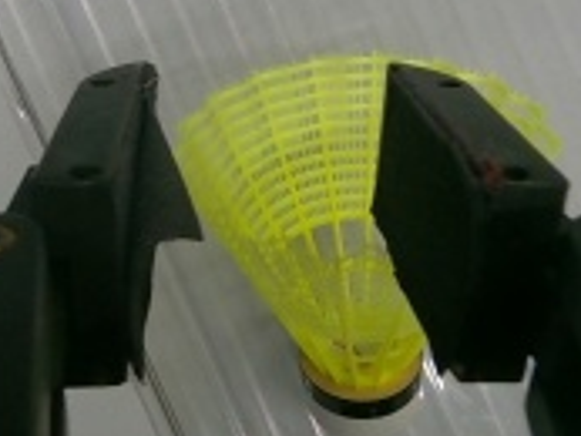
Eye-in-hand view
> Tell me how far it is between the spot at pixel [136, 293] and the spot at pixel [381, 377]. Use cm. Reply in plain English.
Measured in 3D, the distance from the spot at pixel [136, 293] to the spot at pixel [381, 377] is 7.7 cm.
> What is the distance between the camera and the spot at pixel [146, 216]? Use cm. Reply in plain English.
Seen from the camera, the spot at pixel [146, 216] lies at a depth of 9.9 cm.
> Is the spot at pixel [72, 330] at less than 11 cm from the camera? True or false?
True.
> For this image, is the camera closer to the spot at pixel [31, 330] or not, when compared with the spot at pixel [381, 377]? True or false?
True.
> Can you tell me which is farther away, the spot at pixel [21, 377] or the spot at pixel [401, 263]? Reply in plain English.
Of the spot at pixel [21, 377] and the spot at pixel [401, 263], the more distant from the viewpoint is the spot at pixel [401, 263].
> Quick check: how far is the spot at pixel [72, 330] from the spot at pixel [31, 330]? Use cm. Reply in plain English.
distance from the spot at pixel [72, 330] to the spot at pixel [31, 330] is roughly 1.9 cm
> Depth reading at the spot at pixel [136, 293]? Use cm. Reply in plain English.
Looking through the camera, the spot at pixel [136, 293] is about 9.0 cm away.
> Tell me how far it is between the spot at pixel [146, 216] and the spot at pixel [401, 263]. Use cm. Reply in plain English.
The direct distance between the spot at pixel [146, 216] and the spot at pixel [401, 263] works out to 3.8 cm.
